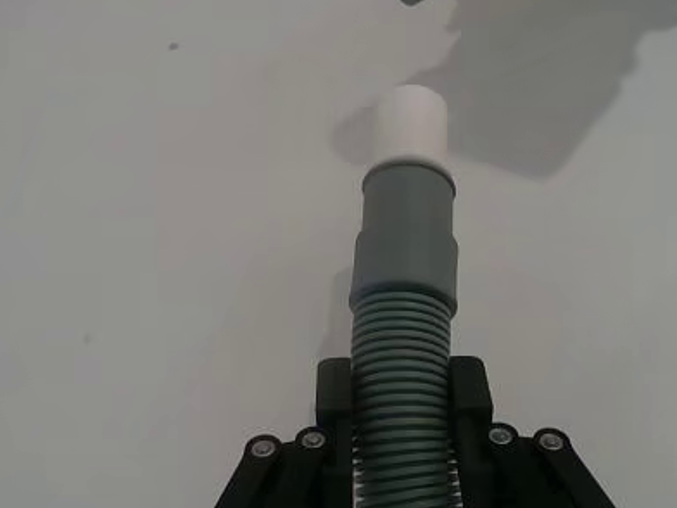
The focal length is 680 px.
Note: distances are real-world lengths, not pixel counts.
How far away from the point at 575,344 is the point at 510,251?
4.7 centimetres

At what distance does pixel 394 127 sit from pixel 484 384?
3.03 inches

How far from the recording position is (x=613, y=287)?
0.237 m

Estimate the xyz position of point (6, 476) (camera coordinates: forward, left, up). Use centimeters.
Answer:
(28.8, 14.0, -9.4)

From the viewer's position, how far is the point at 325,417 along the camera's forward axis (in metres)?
0.157

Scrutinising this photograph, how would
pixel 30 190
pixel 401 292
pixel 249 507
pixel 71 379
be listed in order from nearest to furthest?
pixel 249 507 → pixel 401 292 → pixel 71 379 → pixel 30 190

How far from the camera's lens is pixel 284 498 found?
137 mm

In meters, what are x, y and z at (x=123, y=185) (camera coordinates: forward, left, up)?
(0.366, 0.112, 0.035)

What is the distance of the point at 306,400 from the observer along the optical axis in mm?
258

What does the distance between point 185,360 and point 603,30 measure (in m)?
0.234

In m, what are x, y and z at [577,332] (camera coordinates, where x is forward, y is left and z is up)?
(0.233, -0.084, -0.028)

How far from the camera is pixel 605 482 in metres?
0.203

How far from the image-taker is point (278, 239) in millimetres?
307

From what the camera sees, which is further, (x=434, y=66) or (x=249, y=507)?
(x=434, y=66)

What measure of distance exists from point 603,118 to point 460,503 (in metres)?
0.187

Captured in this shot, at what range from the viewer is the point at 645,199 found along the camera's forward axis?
0.252 metres

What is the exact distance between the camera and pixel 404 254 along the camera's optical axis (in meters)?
0.176

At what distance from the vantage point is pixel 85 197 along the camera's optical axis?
1.218 feet

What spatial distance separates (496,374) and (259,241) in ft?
0.418

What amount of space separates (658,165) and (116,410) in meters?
0.240

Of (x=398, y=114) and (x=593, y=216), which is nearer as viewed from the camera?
(x=398, y=114)

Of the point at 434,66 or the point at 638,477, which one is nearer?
the point at 638,477

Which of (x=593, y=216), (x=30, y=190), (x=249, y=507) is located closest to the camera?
(x=249, y=507)
